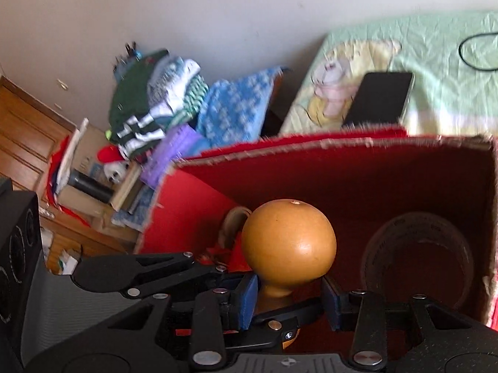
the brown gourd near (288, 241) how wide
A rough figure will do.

0.05 m

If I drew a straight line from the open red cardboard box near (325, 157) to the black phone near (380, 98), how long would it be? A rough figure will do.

0.20 m

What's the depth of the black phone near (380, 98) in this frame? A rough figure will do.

0.31 m

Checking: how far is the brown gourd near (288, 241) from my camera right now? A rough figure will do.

0.13 m

